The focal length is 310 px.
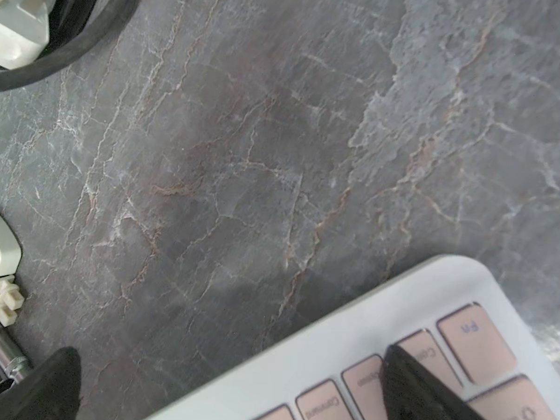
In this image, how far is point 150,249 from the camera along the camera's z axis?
0.151 metres

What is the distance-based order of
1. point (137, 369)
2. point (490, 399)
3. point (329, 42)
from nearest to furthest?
point (490, 399)
point (329, 42)
point (137, 369)

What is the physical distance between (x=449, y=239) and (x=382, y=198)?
0.024 m

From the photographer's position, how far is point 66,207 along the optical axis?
0.549 feet

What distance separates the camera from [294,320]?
13.1 centimetres

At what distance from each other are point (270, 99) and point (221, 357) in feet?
0.354

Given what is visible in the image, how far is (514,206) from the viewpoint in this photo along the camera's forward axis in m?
0.112

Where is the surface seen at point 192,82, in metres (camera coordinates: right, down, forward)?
(-0.042, -0.057, 0.143)

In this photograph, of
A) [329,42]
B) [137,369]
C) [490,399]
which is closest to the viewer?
[490,399]

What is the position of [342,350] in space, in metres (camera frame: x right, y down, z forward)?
(0.019, 0.042, 0.107)

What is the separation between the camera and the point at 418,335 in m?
0.107

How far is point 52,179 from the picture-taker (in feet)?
0.559

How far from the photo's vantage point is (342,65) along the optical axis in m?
0.124

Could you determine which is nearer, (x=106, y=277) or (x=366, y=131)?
(x=366, y=131)

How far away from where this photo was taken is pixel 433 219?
0.385 ft

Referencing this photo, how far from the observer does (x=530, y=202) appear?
110mm

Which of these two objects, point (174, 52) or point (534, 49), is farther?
point (174, 52)

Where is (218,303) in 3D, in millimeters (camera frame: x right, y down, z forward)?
(-29, 39, 141)

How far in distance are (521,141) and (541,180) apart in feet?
0.041

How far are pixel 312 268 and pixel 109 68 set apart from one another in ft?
0.473

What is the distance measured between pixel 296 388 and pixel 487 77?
0.369 ft

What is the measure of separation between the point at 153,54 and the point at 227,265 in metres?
0.105
